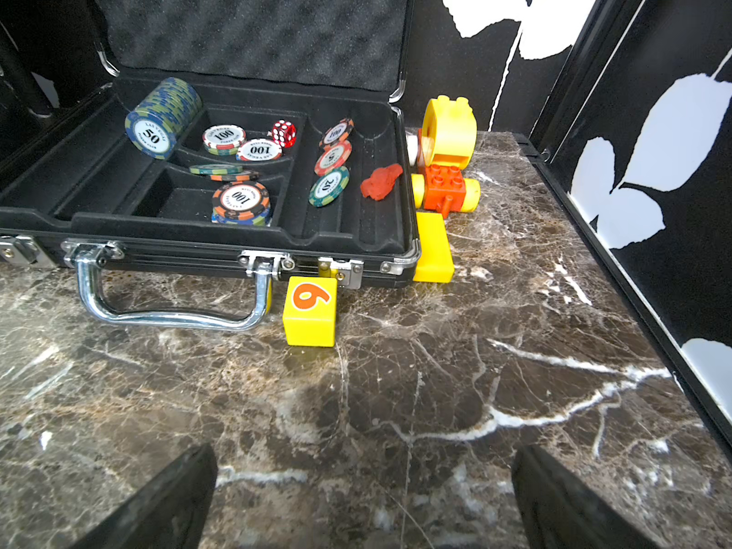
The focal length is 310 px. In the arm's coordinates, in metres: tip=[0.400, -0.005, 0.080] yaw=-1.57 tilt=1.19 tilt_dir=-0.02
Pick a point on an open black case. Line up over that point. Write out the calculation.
Open black case: pixel (67, 189)
Where the gripper would land: (353, 496)
Gap right in the picture ≈ -0.216 m
Gap up in the picture ≈ 0.169 m
Picture right, in the arm's axes = (cos(yaw), sin(yaw)) = (cos(-1.57), sin(-1.57)) = (0.001, -1.000)
Picture up, in the arm's axes = (-sin(yaw), cos(yaw)) = (1.000, 0.001)
Move = gap right * picture right + gap up * picture up = -0.216 * (0.001, -1.000) + 0.169 * (1.000, 0.001) = (0.169, 0.216) m
New position = tip + move = (0.400, -0.005) + (0.169, 0.216) = (0.569, 0.211) m
Distance to move = sqrt(0.169^2 + 0.216^2) = 0.274 m
Lined up already (within 0.02 m)? 0.274 >= 0.02, so no
